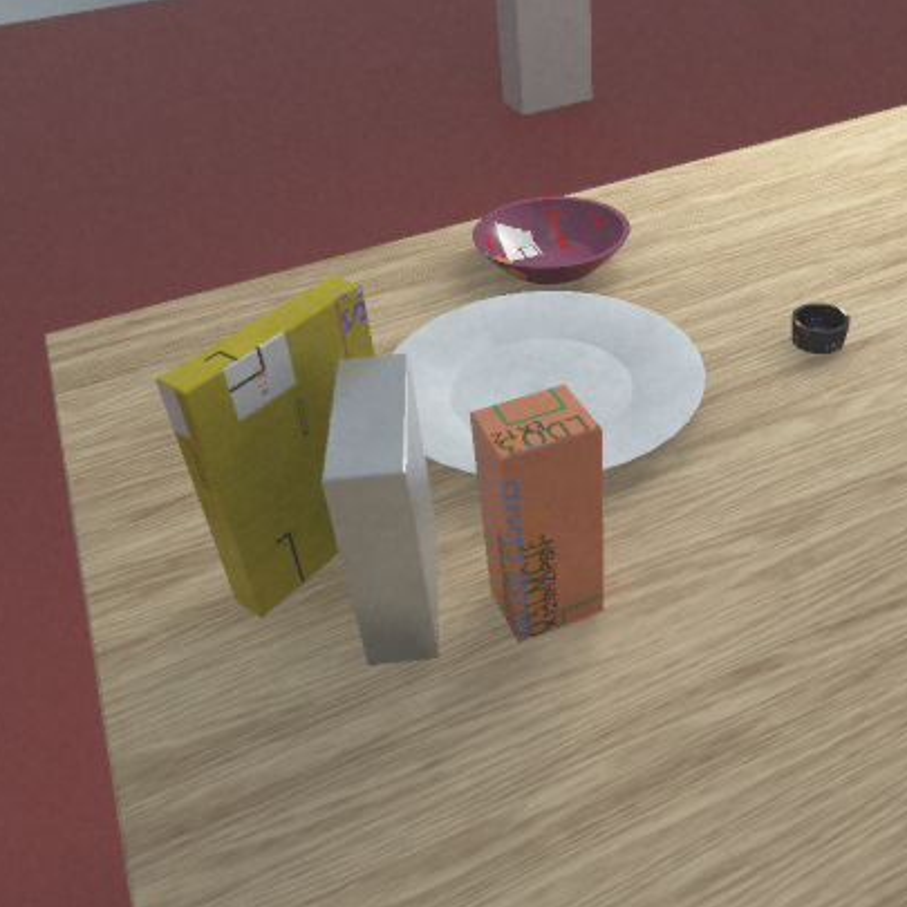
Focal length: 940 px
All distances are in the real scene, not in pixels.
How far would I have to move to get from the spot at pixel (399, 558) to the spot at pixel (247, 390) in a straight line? 97 millimetres
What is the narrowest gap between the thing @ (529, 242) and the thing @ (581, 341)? 17 millimetres
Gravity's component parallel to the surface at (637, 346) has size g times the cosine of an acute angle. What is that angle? 72°
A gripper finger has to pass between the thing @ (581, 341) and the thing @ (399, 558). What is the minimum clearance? 33 millimetres
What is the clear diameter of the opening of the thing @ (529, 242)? 109 millimetres
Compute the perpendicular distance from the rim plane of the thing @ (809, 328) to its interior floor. 14 millimetres
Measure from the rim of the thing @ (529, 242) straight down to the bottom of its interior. 25 millimetres
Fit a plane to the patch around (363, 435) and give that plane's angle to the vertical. 90°
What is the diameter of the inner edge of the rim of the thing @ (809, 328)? 31 millimetres
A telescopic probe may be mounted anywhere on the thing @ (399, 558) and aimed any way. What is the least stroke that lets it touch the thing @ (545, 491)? 26 millimetres
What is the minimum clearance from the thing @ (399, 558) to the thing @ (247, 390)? 8 millimetres
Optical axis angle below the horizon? 39°
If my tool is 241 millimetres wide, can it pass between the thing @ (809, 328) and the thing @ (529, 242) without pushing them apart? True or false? false
